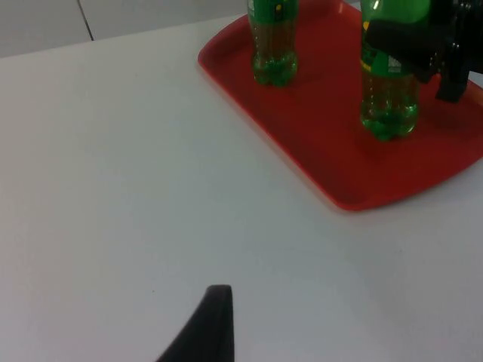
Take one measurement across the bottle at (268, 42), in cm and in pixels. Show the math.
Actual size ≈ 5.1 cm
Edge pixels: (253, 42), (294, 42)
Size in pixels = 294 − 253 = 41 px
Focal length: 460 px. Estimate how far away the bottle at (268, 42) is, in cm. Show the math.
Depth = focal length × actual size / size in pixels = 460 × 5.1 / 41 = 57.2 cm
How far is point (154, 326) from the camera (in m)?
0.417
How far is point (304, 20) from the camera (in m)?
0.700
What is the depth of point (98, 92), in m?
0.634
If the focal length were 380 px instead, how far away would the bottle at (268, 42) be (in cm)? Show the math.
Depth = focal length × actual size / size in pixels = 380 × 5.1 / 41 = 47.3 cm
